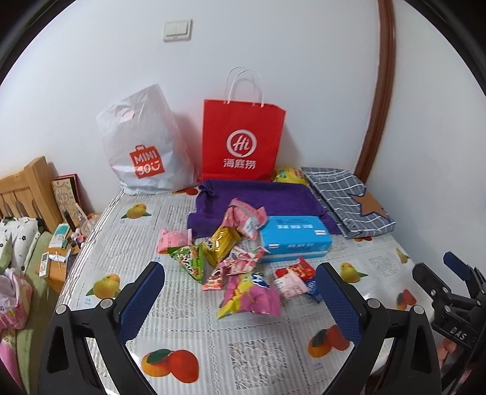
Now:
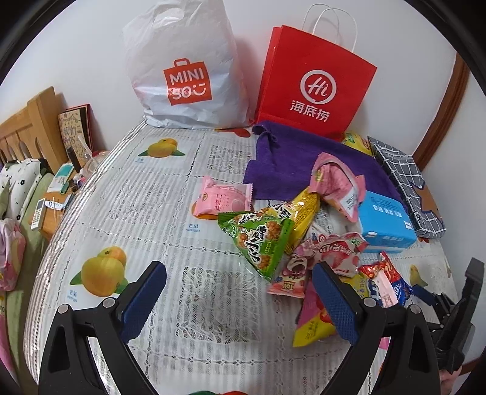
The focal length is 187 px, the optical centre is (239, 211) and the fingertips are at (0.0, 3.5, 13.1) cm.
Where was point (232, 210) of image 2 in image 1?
[178, 246]
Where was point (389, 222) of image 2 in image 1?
[295, 234]
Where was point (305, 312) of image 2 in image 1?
[225, 300]
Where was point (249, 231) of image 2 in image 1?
[184, 255]
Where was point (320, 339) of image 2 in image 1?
[231, 314]
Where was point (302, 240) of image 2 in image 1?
[224, 258]
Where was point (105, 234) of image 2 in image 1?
[106, 267]
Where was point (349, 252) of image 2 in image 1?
[249, 259]
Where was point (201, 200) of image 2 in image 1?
[160, 243]
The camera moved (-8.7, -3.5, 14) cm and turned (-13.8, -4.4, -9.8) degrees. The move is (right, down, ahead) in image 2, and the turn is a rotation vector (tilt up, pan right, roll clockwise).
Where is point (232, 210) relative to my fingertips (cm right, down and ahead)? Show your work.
Same point in image 1: (178, 246)
Lens distortion: too large to triangulate
Depth ≈ 22.5 cm
Right of the camera = (x - centre x) × depth / focal length = (232 - 239) × 22.5 / 187 = -0.8 cm
Down from the camera = (y - centre y) × depth / focal length = (210 - 211) × 22.5 / 187 = -0.1 cm
Offset = (right, down, depth) - fingertips = (-0.8, -0.1, 22.5) - (0.0, 3.5, 13.1) = (-0.8, -3.6, 9.4) cm
If I closed now, would that point be between the fingertips? no
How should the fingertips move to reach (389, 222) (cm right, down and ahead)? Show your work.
Same point in image 1: (295, 234)
Lens distortion: too large to triangulate
Depth ≈ 20.8 cm
Right of the camera ≈ 21.9 cm
Down from the camera ≈ 1.7 cm
Offset = (right, down, depth) - fingertips = (21.9, 1.7, 20.8) - (0.0, 3.5, 13.1) = (21.9, -1.8, 7.7) cm
If I closed now, would that point be between the fingertips? no
